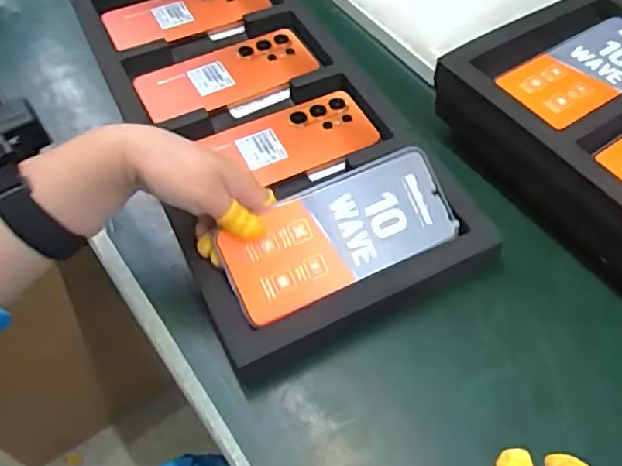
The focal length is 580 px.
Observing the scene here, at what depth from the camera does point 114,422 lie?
111.2 cm

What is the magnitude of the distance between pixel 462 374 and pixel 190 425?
84.4cm

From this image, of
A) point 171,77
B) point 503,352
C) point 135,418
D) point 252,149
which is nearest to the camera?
point 503,352

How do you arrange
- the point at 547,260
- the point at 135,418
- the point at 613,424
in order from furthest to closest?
the point at 135,418 → the point at 547,260 → the point at 613,424

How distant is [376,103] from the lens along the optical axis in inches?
21.53

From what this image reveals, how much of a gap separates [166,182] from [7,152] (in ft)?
0.327

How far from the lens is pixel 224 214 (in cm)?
40.2

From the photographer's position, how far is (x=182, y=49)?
0.616 m

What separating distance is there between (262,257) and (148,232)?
12.8 cm

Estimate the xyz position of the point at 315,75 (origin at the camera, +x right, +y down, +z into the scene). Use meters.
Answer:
(0.005, -0.152, 0.559)

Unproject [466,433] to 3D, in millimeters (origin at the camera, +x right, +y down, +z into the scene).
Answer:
(104, 134, 375)

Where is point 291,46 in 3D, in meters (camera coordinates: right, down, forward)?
(-0.019, -0.192, 0.603)

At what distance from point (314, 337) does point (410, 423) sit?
0.087 meters

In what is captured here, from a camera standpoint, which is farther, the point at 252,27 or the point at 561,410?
the point at 252,27

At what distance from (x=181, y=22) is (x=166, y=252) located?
0.280 metres

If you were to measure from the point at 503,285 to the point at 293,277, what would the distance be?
16.2 centimetres

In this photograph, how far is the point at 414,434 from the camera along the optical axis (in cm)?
37.8

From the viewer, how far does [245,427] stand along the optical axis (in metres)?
0.394

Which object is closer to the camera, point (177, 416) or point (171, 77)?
point (171, 77)

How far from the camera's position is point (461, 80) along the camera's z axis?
0.470m

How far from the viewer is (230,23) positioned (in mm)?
633

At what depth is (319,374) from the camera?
407 mm

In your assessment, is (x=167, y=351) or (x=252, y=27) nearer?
(x=167, y=351)
